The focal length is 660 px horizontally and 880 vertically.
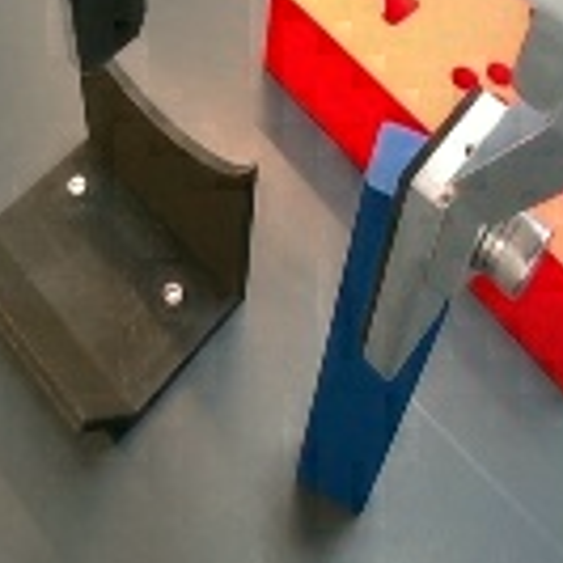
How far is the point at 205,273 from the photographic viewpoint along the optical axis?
0.34m

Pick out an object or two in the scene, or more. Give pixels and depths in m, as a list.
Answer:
- block (340, 387): 0.246 m

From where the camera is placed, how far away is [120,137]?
1.121 ft

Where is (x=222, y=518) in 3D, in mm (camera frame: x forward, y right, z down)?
(292, -27, 79)

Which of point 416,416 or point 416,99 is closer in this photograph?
point 416,416

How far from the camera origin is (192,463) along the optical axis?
301mm

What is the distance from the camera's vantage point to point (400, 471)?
313mm

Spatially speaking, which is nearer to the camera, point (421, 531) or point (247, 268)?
point (421, 531)

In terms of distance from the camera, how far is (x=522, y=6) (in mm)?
394

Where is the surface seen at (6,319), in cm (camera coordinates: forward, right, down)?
(28.1, -12.2, 1.3)

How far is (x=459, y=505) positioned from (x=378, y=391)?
0.317 ft

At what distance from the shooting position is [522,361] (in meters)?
0.35

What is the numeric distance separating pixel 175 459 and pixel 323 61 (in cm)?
18.8

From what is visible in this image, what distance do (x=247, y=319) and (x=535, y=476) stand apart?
14.6 centimetres

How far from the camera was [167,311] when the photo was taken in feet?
1.07

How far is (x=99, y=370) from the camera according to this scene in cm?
30.7

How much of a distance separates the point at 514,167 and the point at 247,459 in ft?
0.71

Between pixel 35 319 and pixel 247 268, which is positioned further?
pixel 247 268
